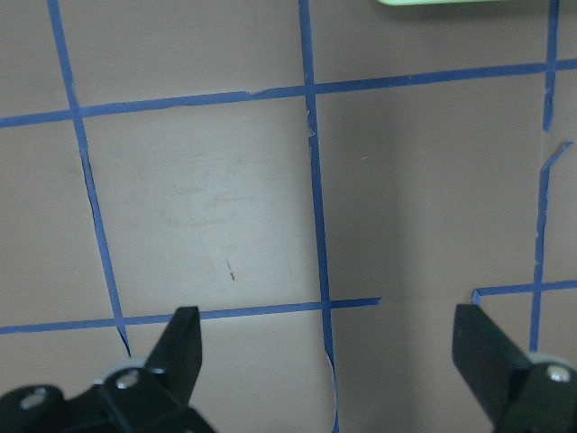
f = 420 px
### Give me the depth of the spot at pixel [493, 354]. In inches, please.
around 4.5 in

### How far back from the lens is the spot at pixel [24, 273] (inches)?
around 18.7 in

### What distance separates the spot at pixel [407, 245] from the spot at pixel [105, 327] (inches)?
around 14.1 in

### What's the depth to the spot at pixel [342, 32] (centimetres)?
around 40.8 cm

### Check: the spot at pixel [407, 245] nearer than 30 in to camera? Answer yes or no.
yes

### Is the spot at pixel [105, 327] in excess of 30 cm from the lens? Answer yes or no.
yes

